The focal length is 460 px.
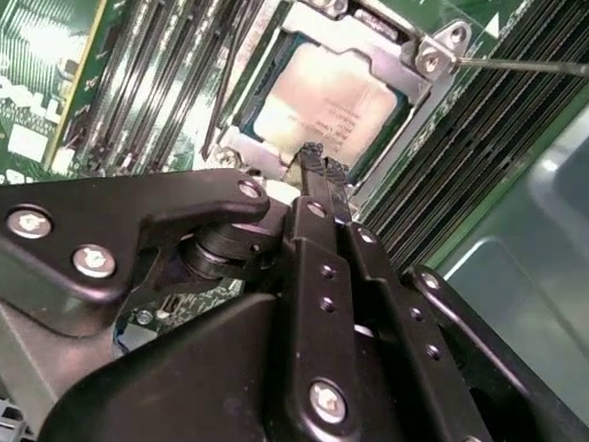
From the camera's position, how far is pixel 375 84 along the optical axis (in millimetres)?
164

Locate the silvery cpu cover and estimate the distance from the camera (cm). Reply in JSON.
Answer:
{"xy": [371, 37], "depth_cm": 15.6}

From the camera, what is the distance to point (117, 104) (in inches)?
6.48

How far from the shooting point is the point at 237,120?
17.1 cm

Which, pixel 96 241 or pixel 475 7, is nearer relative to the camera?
pixel 96 241

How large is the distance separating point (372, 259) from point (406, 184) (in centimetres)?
8.7

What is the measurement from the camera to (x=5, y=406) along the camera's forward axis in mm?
227

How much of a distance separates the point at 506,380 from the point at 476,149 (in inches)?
4.51

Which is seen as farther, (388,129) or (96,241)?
(388,129)

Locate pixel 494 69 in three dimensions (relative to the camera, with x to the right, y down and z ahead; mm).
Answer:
(73, -56, 168)

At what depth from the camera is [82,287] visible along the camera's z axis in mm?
64

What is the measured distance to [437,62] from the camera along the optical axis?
16.2cm

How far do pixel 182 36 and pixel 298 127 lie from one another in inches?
2.04

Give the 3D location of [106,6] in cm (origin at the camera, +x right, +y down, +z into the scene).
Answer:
(-5.2, -5.9, 12.2)

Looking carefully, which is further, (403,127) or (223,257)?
(403,127)

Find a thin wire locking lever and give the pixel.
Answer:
(555,67)

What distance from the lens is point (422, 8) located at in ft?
0.52

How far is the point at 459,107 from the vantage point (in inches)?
6.93

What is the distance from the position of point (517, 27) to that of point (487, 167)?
5.5cm
